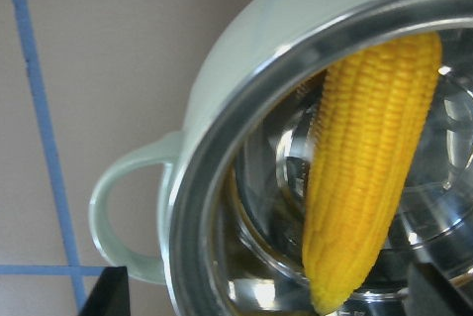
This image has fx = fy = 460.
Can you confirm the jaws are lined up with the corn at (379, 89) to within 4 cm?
nope
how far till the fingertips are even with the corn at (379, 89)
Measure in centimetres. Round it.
5 cm
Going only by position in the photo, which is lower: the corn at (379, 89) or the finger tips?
the finger tips
